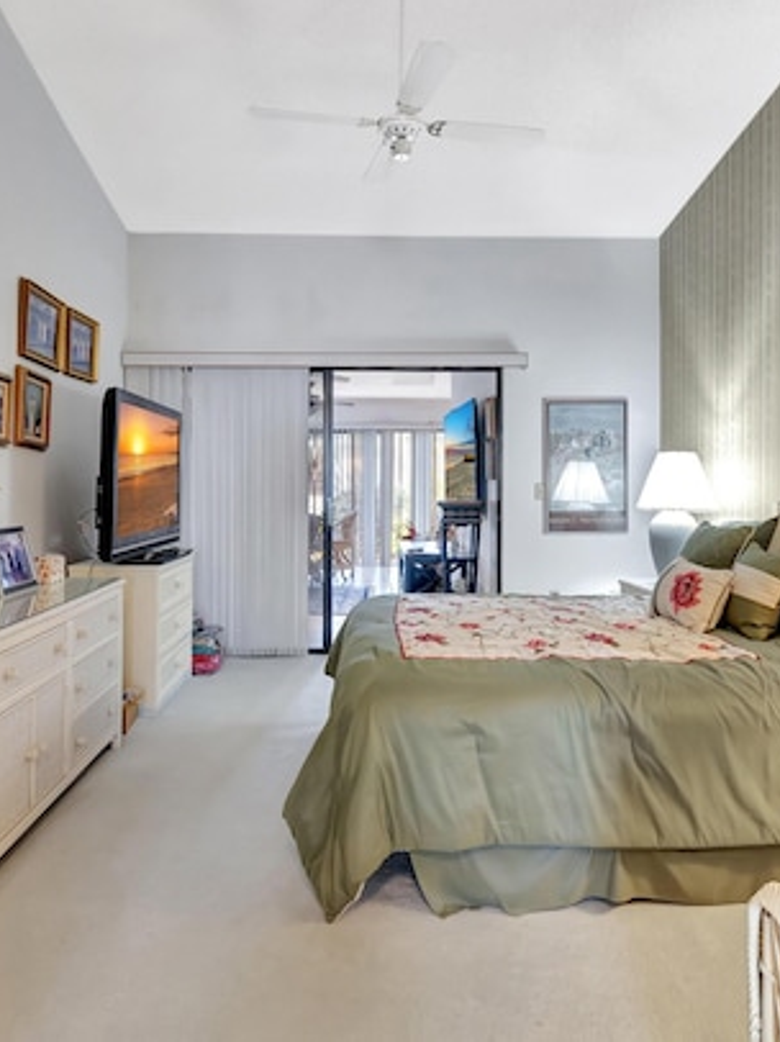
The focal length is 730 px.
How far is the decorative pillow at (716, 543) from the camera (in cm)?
314.5
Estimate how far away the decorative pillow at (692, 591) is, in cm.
280.2
